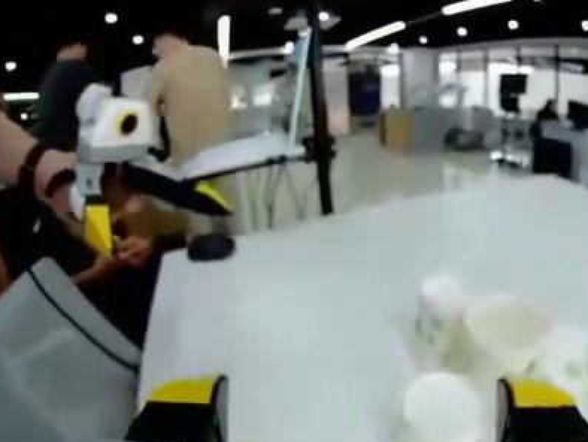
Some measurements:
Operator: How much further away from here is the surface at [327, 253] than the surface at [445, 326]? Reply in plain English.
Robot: The surface at [327, 253] is more remote from the camera than the surface at [445, 326] by 29.6 centimetres.
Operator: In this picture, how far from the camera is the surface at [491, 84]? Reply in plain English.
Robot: Seen from the camera, the surface at [491, 84] lies at a depth of 410.7 centimetres.
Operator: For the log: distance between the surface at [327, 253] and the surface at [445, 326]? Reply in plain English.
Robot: The distance of the surface at [327, 253] from the surface at [445, 326] is about 30.6 centimetres.
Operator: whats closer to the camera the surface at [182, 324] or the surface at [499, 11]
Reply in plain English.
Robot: Of the surface at [182, 324] and the surface at [499, 11], the one in front from the camera's view is the surface at [182, 324].
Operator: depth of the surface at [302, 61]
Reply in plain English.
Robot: The distance between the lens and the surface at [302, 61] is 55.0 centimetres.
